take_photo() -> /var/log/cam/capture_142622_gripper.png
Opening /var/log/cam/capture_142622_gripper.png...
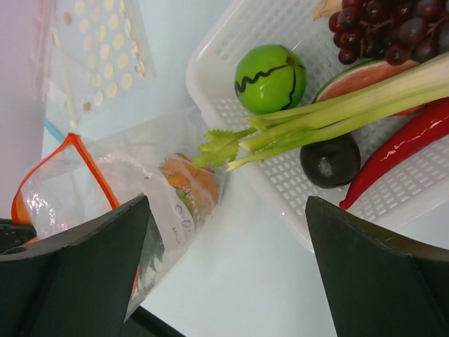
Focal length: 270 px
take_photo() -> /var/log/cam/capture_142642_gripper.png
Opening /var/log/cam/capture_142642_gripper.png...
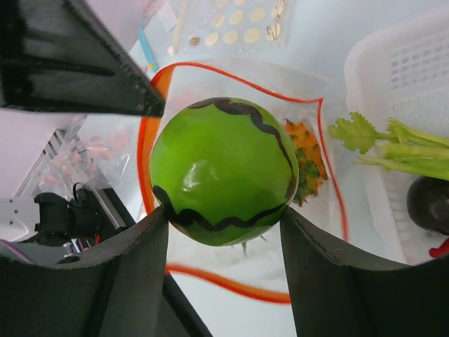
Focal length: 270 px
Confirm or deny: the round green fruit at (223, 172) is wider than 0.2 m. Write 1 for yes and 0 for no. 0
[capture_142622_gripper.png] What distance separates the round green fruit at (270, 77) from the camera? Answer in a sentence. Its depth is about 0.288 m.
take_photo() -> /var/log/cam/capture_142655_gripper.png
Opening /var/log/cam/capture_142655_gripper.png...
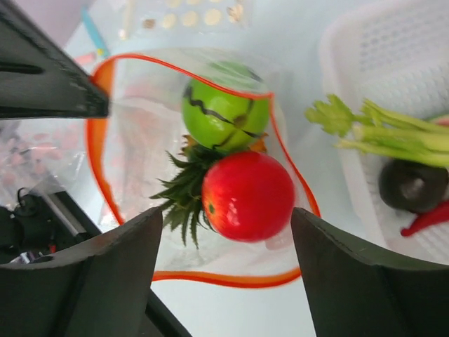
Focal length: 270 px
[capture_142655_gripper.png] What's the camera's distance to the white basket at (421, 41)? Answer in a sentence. It's roughly 0.314 m from the lens.
